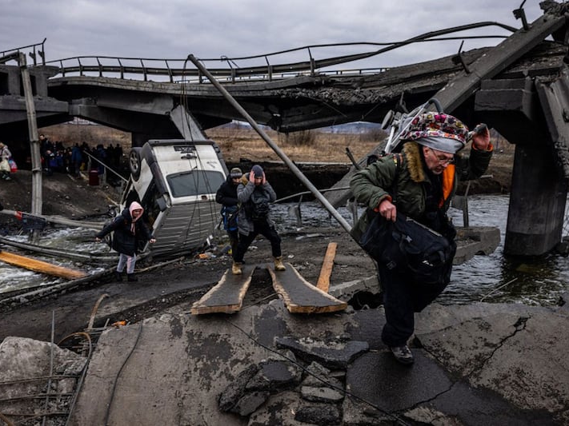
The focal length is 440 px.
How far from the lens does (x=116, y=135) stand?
76.5 metres

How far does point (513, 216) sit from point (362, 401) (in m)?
13.1

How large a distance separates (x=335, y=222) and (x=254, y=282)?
1309 cm

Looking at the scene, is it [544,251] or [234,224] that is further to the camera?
[544,251]

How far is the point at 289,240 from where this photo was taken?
42.3 ft

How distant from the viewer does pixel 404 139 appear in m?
3.47

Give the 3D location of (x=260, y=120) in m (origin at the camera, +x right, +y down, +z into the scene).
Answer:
(-1.17, -4.54, 21.73)

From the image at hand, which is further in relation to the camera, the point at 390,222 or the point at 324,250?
the point at 324,250

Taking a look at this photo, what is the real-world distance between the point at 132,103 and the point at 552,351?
2530 centimetres

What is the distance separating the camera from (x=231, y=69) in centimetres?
2127

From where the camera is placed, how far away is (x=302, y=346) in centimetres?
383

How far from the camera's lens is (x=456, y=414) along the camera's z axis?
3.11 metres

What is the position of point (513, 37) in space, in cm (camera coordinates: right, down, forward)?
(639, -491, 1232)

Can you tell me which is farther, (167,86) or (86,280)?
(167,86)

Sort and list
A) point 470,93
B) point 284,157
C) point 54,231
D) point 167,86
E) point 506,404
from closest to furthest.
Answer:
point 506,404, point 284,157, point 470,93, point 54,231, point 167,86

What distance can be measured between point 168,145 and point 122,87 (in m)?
14.8

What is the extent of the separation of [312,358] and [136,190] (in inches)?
387

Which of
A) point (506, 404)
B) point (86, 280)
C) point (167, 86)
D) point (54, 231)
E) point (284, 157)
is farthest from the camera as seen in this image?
point (167, 86)

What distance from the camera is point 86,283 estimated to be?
10.1 meters

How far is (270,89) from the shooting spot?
19.3m

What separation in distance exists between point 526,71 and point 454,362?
10828 mm

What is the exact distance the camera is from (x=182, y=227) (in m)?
11.7

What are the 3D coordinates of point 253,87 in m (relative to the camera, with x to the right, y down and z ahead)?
(-1.39, -5.62, 19.88)
